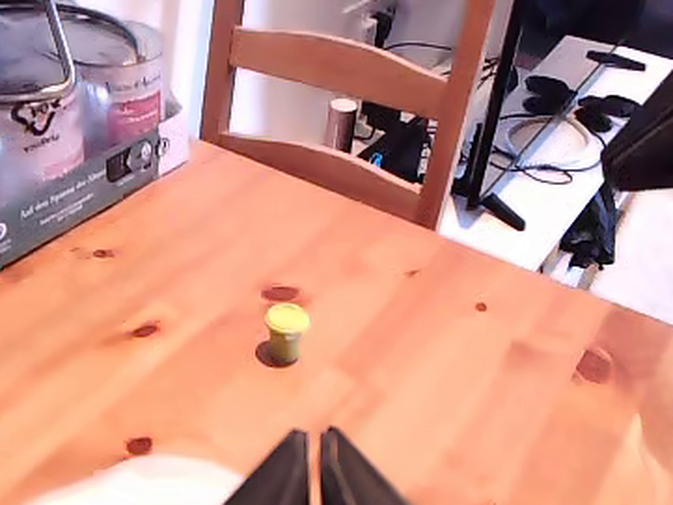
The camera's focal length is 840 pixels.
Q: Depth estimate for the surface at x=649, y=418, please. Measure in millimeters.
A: 579 millimeters or so.
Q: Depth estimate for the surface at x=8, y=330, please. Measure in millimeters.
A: 580 millimeters or so.
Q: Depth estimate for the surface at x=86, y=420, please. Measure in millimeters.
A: 521 millimeters or so.
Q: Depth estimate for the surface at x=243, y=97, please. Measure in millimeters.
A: 1235 millimeters or so.
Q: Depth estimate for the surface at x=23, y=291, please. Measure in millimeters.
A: 617 millimeters or so.
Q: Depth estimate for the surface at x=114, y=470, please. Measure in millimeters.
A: 483 millimeters or so.
